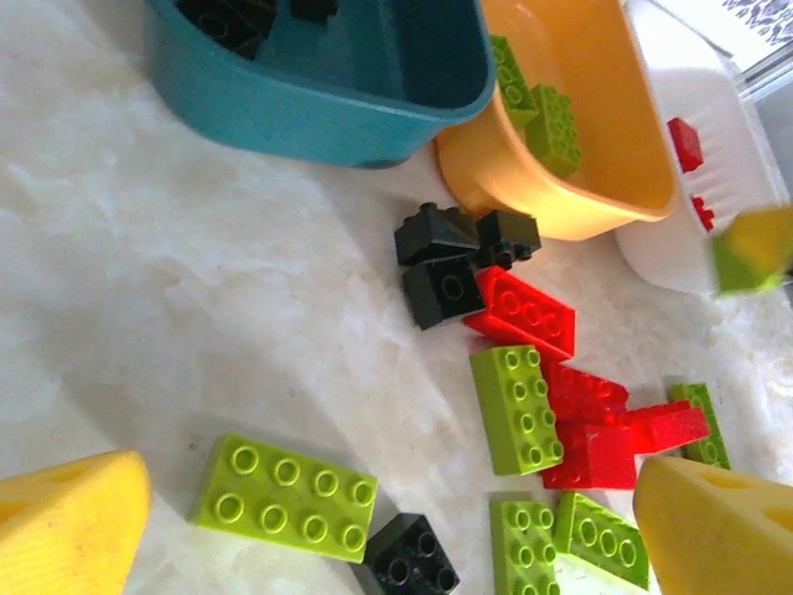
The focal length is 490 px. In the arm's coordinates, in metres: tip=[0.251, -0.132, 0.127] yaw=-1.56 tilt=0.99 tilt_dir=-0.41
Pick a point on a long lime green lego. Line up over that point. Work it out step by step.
Long lime green lego: at (263, 492)
Spot straight below the gripper: (244, 493)
Gap right in the image ≈ 0.007 m
Gap up in the image ≈ 0.000 m
Image right, in the arm's axes = (cos(yaw), sin(yaw)) = (cos(-1.56), sin(-1.56)) = (0.011, -1.000)
Image up, in the arm's axes = (-sin(yaw), cos(yaw)) = (1.000, 0.011)
Move = gap right * image right + gap up * image up = 0.007 * (0.011, -1.000) + 0.000 * (1.000, 0.011) = (0.000, -0.007) m
Goal = tip + move = (0.251, -0.132) + (0.000, -0.007) = (0.251, -0.139) m
Distance to move = sqrt(0.000^2 + (-0.007)^2) = 0.007 m
Lined up already (within 0.02 m)? 0.007 < 0.02, so yes
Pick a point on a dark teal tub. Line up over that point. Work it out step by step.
Dark teal tub: at (295, 96)
Spot straight below the gripper: (244, 493)
Gap right in the image ≈ -0.012 m (measured in the arm's xy plane; from this camera angle, the point appears right of the landing spot)
Gap up in the image ≈ 0.137 m
Image right, in the arm's axes = (cos(yaw), sin(yaw)) = (cos(-1.56), sin(-1.56)) = (0.011, -1.000)
Image up, in the arm's axes = (-sin(yaw), cos(yaw)) = (1.000, 0.011)
Move = gap right * image right + gap up * image up = -0.012 * (0.011, -1.000) + 0.137 * (1.000, 0.011) = (0.137, 0.014) m
Goal = tip + move = (0.251, -0.132) + (0.137, 0.014) = (0.388, -0.118) m
Distance to move = sqrt(0.137^2 + 0.014^2) = 0.138 m
Lined up already (within 0.02 m)? 0.138 >= 0.02, so no
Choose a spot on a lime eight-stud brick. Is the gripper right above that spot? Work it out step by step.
Lime eight-stud brick: at (524, 552)
Spot straight below the gripper: (244, 493)
Gap right in the image ≈ 0.139 m
Gap up in the image ≈ -0.022 m
Image right, in the arm's axes = (cos(yaw), sin(yaw)) = (cos(-1.56), sin(-1.56)) = (0.011, -1.000)
Image up, in the arm's axes = (-sin(yaw), cos(yaw)) = (1.000, 0.011)
Move = gap right * image right + gap up * image up = 0.139 * (0.011, -1.000) + (-0.022) * (1.000, 0.011) = (-0.020, -0.139) m
Goal = tip + move = (0.251, -0.132) + (-0.020, -0.139) = (0.231, -0.271) m
Distance to move = sqrt((-0.020)^2 + (-0.139)^2) = 0.140 m
Lined up (within 0.02 m)? 0.140 >= 0.02, so no
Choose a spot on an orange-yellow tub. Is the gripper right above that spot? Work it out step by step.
Orange-yellow tub: at (574, 46)
Spot straight below the gripper: (244, 493)
Gap right in the image ≈ 0.219 m
Gap up in the image ≈ 0.342 m
Image right, in the arm's axes = (cos(yaw), sin(yaw)) = (cos(-1.56), sin(-1.56)) = (0.011, -1.000)
Image up, in the arm's axes = (-sin(yaw), cos(yaw)) = (1.000, 0.011)
Move = gap right * image right + gap up * image up = 0.219 * (0.011, -1.000) + 0.342 * (1.000, 0.011) = (0.344, -0.215) m
Goal = tip + move = (0.251, -0.132) + (0.344, -0.215) = (0.595, -0.347) m
Distance to move = sqrt(0.344^2 + (-0.215)^2) = 0.406 m
Lined up (within 0.02 m)? 0.406 >= 0.02, so no
